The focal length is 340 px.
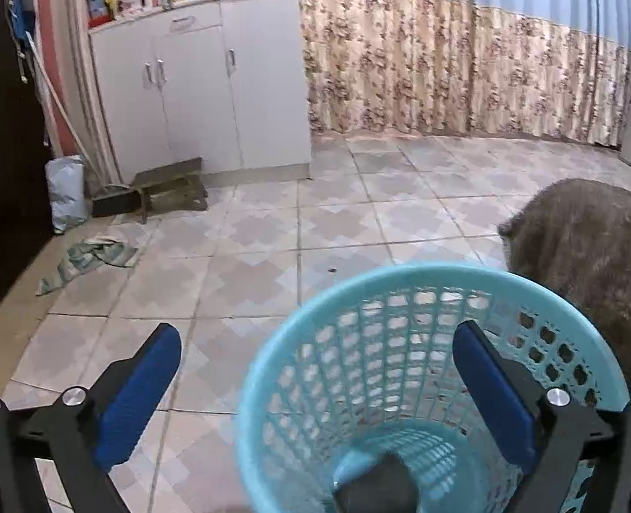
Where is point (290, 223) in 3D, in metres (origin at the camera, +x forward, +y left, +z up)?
(1.314, 0.095, 0.129)

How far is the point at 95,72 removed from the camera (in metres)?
1.19

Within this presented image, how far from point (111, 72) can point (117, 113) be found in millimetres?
211

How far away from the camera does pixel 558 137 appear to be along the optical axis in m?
2.10

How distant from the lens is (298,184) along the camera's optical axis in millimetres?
1588

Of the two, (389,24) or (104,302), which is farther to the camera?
(389,24)

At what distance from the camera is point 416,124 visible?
6.825ft

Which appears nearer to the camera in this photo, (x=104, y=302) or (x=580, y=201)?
(x=580, y=201)

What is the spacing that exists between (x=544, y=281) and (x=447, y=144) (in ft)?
6.24

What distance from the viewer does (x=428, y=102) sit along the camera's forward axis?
1984 millimetres

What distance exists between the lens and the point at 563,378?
0.20 metres

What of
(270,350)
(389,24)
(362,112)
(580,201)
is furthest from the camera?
(362,112)

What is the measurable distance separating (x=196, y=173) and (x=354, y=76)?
1169 mm

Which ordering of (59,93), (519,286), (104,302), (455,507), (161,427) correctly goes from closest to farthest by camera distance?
(519,286) < (455,507) < (161,427) < (104,302) < (59,93)

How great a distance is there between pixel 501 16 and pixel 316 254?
2.03 metres

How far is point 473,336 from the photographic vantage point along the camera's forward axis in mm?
98

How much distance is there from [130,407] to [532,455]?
99 millimetres

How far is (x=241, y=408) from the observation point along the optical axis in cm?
18.1

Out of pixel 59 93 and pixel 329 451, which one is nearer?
pixel 329 451

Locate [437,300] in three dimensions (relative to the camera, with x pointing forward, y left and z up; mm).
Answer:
(279, -105, -39)

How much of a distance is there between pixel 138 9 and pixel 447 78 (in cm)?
183.9

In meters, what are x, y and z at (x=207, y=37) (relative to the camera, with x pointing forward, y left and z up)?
(1.179, 0.460, 0.916)

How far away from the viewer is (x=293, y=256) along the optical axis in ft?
3.75
